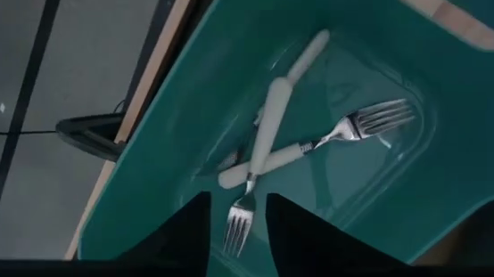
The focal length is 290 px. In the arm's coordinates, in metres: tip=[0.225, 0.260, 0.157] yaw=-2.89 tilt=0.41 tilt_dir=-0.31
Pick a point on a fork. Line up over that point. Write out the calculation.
Fork: pixel (387, 115)
Where the gripper would land: (290, 157)
Error right in the picture ≈ 0.074 m
Error up in the picture ≈ 0.037 m
Picture right, in the arm's axes = (cos(yaw), sin(yaw)) = (cos(-2.89), sin(-2.89)) = (-0.969, -0.249)
Picture up, in the arm's axes = (-sin(yaw), cos(yaw)) = (0.249, -0.969)
Move = error right * picture right + error up * picture up = 0.074 * (-0.969, -0.249) + 0.037 * (0.249, -0.969) = (-0.062, -0.054) m
New position = tip + move = (0.225, 0.260) + (-0.062, -0.054) = (0.163, 0.206) m
Length of the move = sqrt((-0.062)^2 + (-0.054)^2) = 0.082 m
Already lined up (within 0.02 m)? 0.082 >= 0.02, so no
